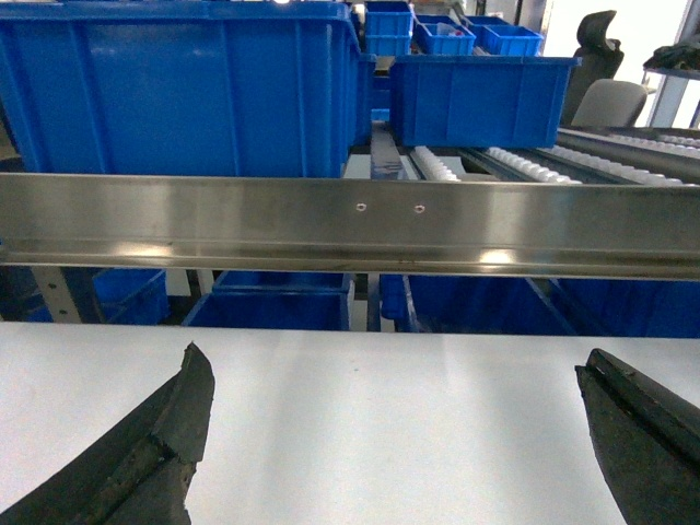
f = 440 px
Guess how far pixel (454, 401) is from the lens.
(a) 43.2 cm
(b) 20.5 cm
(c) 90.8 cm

(a)

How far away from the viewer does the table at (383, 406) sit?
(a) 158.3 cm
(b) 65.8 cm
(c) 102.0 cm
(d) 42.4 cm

(d)

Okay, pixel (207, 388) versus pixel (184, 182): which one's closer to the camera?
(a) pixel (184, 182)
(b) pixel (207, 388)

(b)

